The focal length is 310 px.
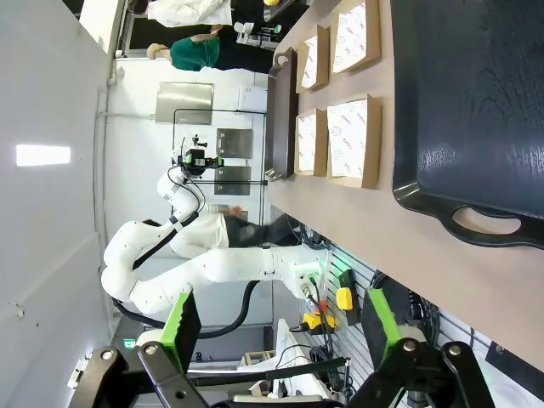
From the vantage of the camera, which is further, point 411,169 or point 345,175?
point 345,175

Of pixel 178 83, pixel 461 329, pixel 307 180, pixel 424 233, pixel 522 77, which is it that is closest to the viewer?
pixel 522 77

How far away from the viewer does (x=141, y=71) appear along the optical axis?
3.779 m

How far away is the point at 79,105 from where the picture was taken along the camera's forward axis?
2.855 m

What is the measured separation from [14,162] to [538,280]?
2.716 meters

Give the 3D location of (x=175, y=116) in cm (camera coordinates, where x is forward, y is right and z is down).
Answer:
(396.8, -138.5, -130.9)

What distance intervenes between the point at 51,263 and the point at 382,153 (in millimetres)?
3105

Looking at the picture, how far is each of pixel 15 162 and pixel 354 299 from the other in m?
2.474

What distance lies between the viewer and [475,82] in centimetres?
24.7

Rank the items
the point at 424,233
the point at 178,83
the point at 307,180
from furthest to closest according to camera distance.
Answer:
1. the point at 178,83
2. the point at 307,180
3. the point at 424,233

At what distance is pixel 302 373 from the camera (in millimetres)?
633

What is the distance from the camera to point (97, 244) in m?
3.695

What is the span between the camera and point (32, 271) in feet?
6.667

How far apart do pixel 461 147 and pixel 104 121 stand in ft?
14.324

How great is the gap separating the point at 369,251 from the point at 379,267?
3.8cm

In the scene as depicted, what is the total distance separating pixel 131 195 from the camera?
13.089 feet

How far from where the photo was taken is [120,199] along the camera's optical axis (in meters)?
3.962

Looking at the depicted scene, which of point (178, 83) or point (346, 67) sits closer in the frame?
point (346, 67)

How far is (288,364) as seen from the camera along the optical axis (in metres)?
1.074

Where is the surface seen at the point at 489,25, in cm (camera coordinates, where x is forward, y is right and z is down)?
(21.2, 21.1, -18.4)

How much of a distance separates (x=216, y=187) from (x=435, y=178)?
4.057 m

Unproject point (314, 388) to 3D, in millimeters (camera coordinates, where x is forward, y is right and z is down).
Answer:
(829, 118, 539)
